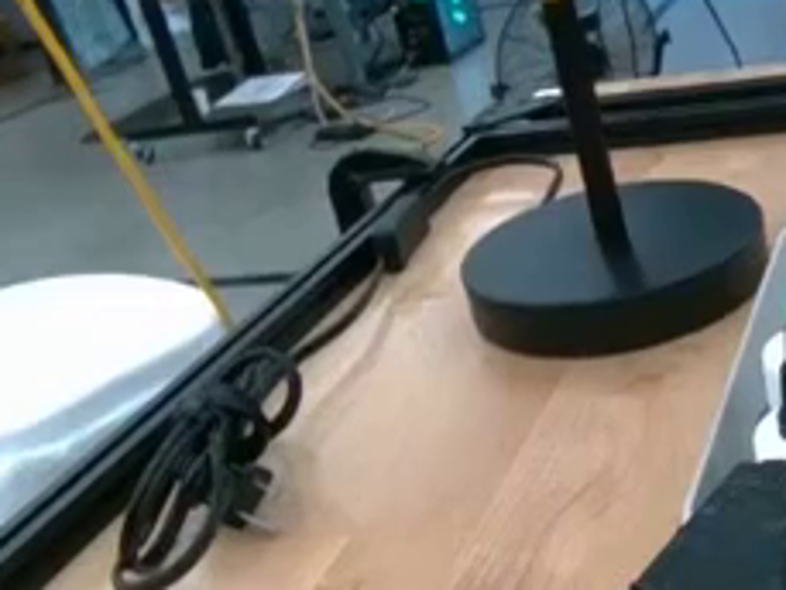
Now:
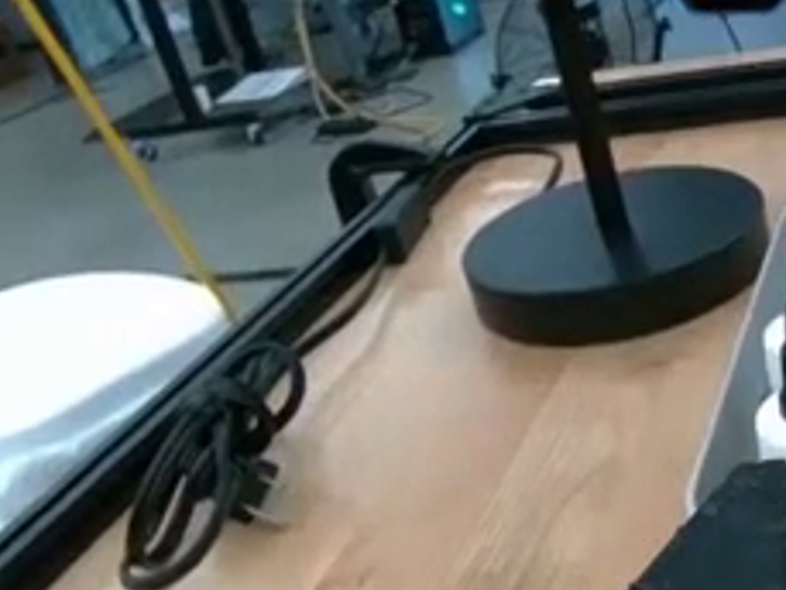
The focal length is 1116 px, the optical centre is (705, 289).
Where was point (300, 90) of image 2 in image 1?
[299, 95]
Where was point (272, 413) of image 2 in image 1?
[268, 419]
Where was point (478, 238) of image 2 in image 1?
[477, 248]
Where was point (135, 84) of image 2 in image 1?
[134, 85]
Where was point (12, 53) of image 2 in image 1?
[11, 52]
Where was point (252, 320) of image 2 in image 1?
[249, 326]
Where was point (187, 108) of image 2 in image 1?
[185, 110]
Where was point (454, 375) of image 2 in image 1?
[451, 385]
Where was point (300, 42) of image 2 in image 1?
[300, 48]
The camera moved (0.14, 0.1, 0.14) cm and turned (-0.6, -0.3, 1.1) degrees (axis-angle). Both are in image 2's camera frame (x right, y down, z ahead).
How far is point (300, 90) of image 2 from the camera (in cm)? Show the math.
In image 1: (299, 95)
Lens distortion: small
Corrected for the turn = (299, 95) rotated by (0.6, 0.3, -1.1) degrees = (301, 91)
Shift in x = 301 - 300 = 1 px, too small to triangulate
Depth ≈ 422.0 cm
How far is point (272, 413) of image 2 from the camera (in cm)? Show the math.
In image 1: (268, 419)
Lens distortion: small
Corrected for the turn = (268, 419) rotated by (0.6, 0.3, -1.1) degrees = (278, 415)
Shift in x = 278 - 272 = 6 px, too small to triangulate
Depth ≈ 44.6 cm
